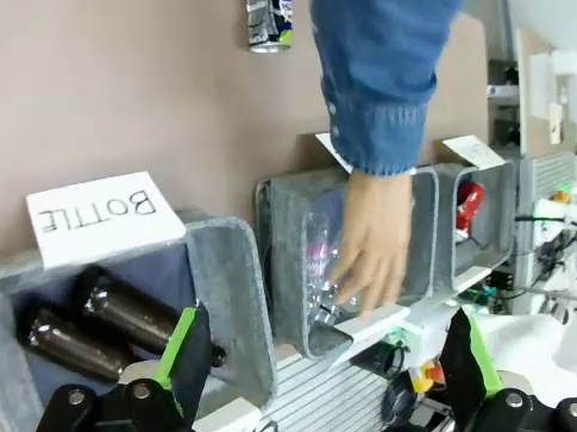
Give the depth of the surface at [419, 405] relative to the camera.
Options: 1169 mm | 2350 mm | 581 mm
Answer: 1169 mm
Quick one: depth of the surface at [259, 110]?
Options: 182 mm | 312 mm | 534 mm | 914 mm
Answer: 534 mm
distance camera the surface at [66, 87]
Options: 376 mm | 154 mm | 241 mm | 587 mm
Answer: 376 mm
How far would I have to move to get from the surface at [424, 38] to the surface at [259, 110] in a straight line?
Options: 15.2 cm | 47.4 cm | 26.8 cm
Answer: 26.8 cm
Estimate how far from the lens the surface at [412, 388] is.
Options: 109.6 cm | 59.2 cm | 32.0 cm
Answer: 109.6 cm
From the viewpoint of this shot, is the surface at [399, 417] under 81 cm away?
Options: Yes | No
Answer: No
